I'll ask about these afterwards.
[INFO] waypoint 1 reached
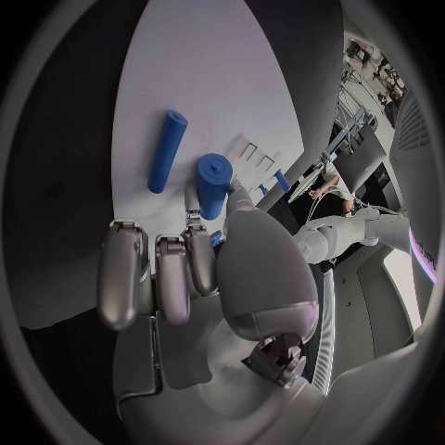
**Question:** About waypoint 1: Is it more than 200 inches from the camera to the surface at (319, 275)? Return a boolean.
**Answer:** False

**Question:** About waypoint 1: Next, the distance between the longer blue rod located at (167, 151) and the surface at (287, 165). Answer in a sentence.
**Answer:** The segment joining the longer blue rod located at (167, 151) and the surface at (287, 165) has a length of 12.4 inches.

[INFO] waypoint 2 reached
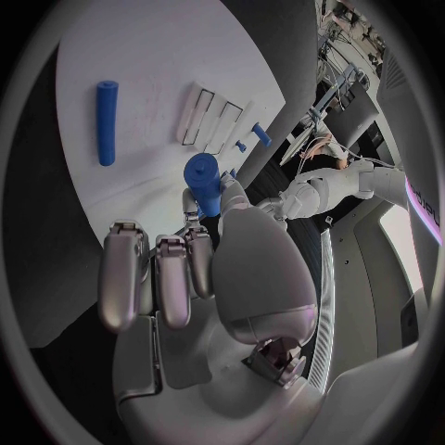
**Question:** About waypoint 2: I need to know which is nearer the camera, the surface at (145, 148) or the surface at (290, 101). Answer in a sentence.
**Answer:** Between the surface at (290, 101) and the surface at (145, 148), the nearer to the camera turns out to be the surface at (145, 148).

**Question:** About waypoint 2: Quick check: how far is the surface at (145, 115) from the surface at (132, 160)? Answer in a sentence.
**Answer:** Measured in 3D, the distance from the surface at (145, 115) to the surface at (132, 160) is 1.6 inches.

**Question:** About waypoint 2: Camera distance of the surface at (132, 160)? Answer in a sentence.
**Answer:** Measured from the camera, the surface at (132, 160) is 4.0 inches away.

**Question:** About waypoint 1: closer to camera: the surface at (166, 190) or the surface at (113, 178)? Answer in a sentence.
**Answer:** Of the surface at (166, 190) and the surface at (113, 178), nearest the camera position is the surface at (113, 178).

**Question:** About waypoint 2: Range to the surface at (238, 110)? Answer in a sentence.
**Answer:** The range from the camera to the surface at (238, 110) is 5.4 inches.

